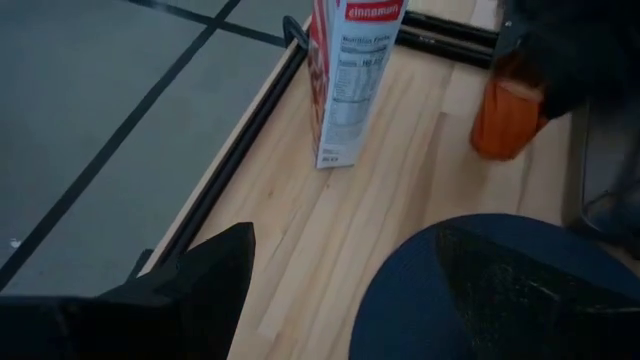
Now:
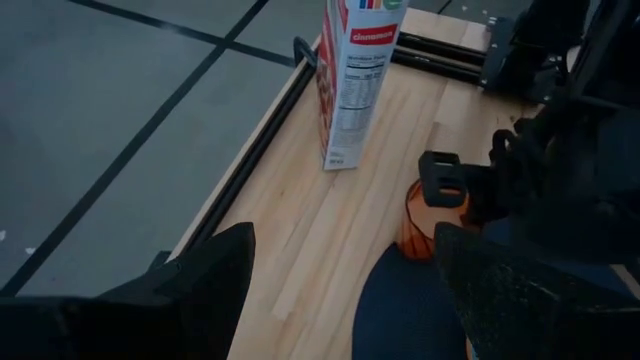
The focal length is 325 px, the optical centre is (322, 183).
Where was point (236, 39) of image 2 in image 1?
[226, 19]
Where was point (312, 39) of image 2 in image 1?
[303, 18]
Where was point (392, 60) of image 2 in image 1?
[396, 42]
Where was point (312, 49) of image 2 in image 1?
[303, 29]
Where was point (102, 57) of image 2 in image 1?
[85, 38]
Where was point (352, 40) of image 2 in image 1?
[348, 17]
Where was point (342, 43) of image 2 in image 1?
[335, 21]
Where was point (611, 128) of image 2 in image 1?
moved
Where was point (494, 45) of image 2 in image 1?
[508, 23]
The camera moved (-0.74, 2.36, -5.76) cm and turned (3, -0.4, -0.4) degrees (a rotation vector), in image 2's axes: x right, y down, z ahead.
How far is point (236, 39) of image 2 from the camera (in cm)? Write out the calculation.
Match in image 1: (226, 19)
Lens distortion: small
Without the rotation = (226, 19) rotated by (-3, 0.4, 0.4) degrees = (232, 39)
Parallax in x = 232 - 236 = -4 px, too small to triangulate
Estimated depth ≈ 208.4 cm
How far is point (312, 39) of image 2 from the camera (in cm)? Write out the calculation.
Match in image 1: (303, 18)
Lens distortion: small
Without the rotation = (303, 18) rotated by (-3, 0.4, 0.4) degrees = (307, 39)
Parallax in x = 307 - 312 = -5 px, too small to triangulate
Estimated depth ≈ 205.9 cm
